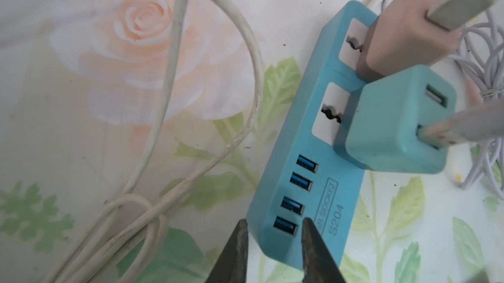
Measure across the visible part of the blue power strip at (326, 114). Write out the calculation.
Actual size ≈ 15.6 cm
Endpoints: (287, 263), (357, 2)
Size in the image = √((357 − 287)² + (263 − 2)²) = 270 px
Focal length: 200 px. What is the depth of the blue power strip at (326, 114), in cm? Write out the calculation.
Depth = focal length × actual size ÷ size in the image = 200 × 15.6 ÷ 270 = 11.6 cm
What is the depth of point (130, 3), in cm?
12.6
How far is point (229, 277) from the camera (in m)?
0.065
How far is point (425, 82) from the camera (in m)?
0.086
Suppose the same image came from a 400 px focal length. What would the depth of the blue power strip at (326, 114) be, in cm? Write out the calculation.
Depth = focal length × actual size ÷ size in the image = 400 × 15.6 ÷ 270 = 23.1 cm
